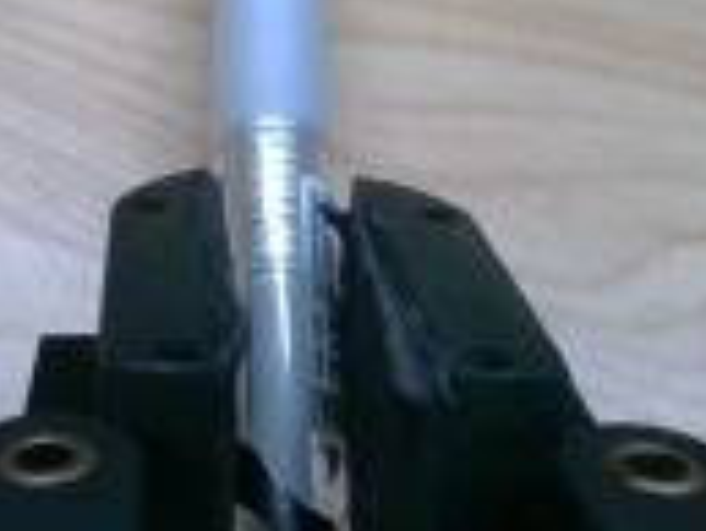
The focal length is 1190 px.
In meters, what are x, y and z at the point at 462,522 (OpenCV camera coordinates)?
(0.007, 0.017, 0.079)

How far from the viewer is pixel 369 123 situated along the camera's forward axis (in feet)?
0.451

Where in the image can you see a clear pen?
[276, 101]

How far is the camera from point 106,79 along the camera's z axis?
0.135 meters

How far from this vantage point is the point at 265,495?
0.301 ft

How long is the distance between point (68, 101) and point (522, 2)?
0.188 ft

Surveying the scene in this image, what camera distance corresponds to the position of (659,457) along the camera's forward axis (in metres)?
0.076

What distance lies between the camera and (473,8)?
14.8 centimetres

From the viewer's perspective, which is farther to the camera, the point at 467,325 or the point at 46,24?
the point at 46,24

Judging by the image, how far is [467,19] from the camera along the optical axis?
14.7cm

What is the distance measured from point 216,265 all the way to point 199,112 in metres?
0.044

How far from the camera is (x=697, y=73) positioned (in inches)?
5.88

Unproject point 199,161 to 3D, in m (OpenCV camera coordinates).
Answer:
(-0.016, -0.011, 0.123)

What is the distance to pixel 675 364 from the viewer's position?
5.15 inches

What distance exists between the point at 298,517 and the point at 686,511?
0.103ft

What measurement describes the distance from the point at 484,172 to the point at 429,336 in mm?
58

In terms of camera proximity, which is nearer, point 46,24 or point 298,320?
point 298,320
